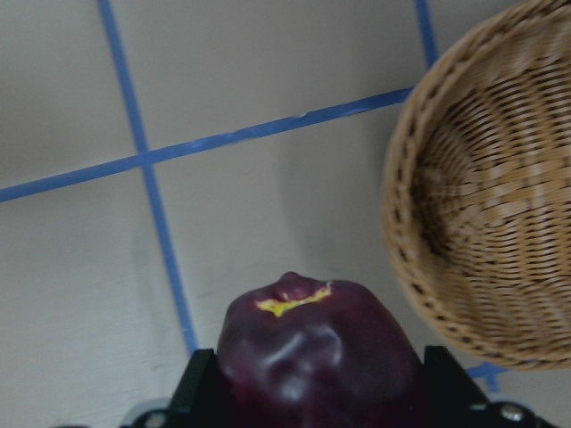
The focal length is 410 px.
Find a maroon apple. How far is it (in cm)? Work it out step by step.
Pixel: (314, 356)
Endpoints: (217, 349), (413, 349)
Size in pixels = 413 - 217 = 196 px
Physical size: about 6.9 cm
Distance from the camera = focal length * physical size / size in pixels = 410 * 6.9 / 196 = 14.4 cm
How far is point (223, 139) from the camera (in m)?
0.322
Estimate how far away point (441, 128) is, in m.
0.313
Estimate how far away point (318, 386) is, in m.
0.129
